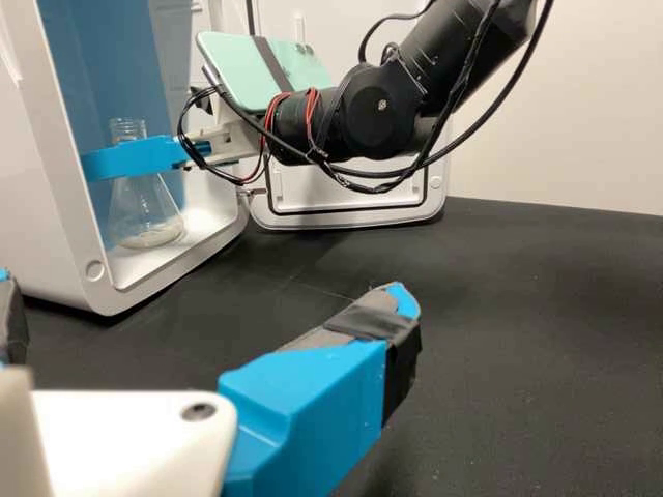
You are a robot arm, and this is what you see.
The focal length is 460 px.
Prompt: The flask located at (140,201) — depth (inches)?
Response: about 21.5 in

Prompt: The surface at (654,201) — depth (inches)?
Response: about 25.0 in

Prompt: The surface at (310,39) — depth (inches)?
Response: about 21.9 in

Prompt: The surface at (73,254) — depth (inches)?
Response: about 15.7 in

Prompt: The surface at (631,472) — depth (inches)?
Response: about 10.6 in

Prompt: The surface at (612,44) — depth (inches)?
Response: about 23.1 in

